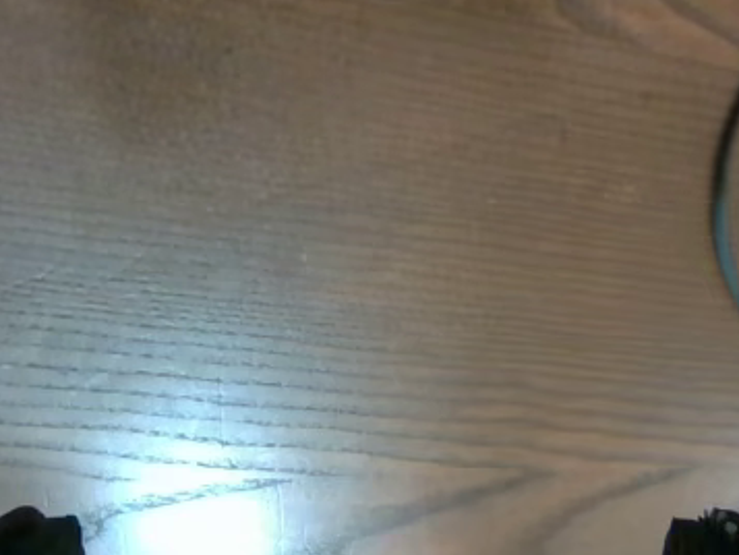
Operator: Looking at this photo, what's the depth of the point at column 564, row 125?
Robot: 10 in
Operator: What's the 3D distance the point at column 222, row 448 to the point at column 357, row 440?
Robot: 2 in
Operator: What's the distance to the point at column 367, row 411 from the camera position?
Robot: 10 in
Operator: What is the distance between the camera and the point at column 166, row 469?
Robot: 10 in
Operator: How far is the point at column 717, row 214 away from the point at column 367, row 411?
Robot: 7 in
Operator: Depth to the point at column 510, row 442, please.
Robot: 11 in
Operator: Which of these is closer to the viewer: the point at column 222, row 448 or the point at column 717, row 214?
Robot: The point at column 222, row 448
